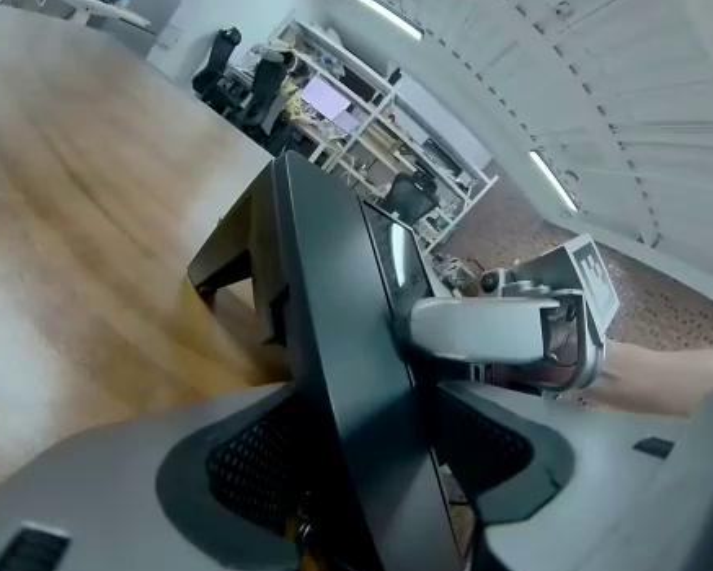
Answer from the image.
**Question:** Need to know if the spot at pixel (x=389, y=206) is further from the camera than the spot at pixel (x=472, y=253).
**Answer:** no

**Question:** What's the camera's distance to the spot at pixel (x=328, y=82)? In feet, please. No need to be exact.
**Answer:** Roughly 8 ft.

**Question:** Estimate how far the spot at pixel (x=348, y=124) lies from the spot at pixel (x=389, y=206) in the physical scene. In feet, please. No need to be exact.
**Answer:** Around 4 ft, point to point.

